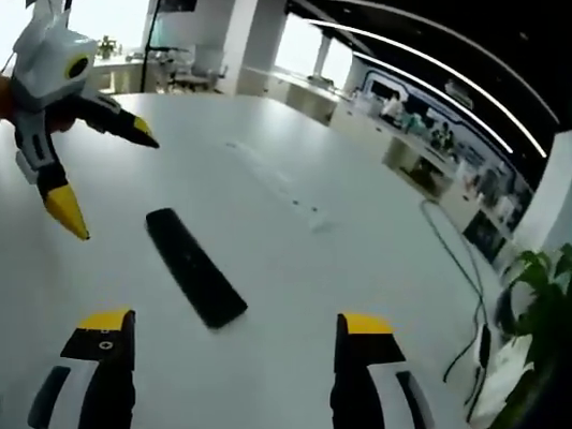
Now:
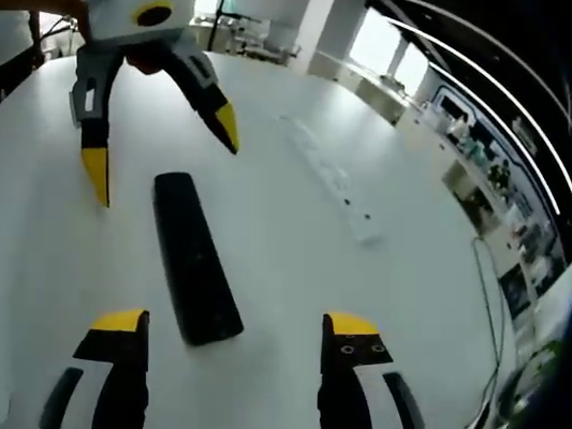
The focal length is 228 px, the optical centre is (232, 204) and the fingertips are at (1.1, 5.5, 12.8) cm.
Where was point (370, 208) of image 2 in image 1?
[317, 202]
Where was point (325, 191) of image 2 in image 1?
[274, 197]
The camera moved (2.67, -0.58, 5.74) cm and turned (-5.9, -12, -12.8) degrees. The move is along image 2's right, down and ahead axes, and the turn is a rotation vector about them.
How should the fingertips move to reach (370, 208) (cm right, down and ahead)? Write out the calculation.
Same point in image 1: (317, 202)
Lens distortion: too large to triangulate
Depth by eye ~ 27.6 cm
Right of the camera ~ 19.3 cm
Down from the camera ~ 0.6 cm
From the fingertips = (right, down, depth) - fingertips = (19.3, 0.6, 27.6) - (1.1, 5.5, 12.8) = (18.2, -4.9, 14.8) cm
Between the fingers? no
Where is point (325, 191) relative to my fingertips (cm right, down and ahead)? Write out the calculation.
Same point in image 1: (274, 197)
Lens distortion: small
With the camera's turn undone = (274, 197) rotated by (5.9, 12, 12.8) degrees = (330, 188)
Disparity in x = 330 - 325 = 5 px, too small to triangulate
Depth by eye ~ 27.2 cm
Right of the camera ~ 11.8 cm
Down from the camera ~ -1.6 cm
From the fingertips = (right, down, depth) - fingertips = (11.8, -1.6, 27.2) - (1.1, 5.5, 12.8) = (10.7, -7.1, 14.4) cm
Between the fingers? no
